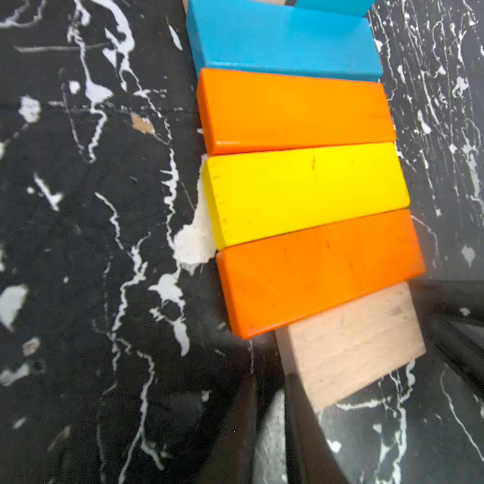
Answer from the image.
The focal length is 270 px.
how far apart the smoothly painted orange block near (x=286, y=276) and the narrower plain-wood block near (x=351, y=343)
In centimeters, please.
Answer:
approx. 3.4 cm
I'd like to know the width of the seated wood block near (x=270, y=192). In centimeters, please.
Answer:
approx. 2.8 cm
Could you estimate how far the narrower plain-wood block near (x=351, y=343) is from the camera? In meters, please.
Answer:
approx. 0.099 m
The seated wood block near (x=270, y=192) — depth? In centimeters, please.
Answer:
approx. 9.6 cm
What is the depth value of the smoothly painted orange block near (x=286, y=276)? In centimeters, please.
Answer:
approx. 9.3 cm
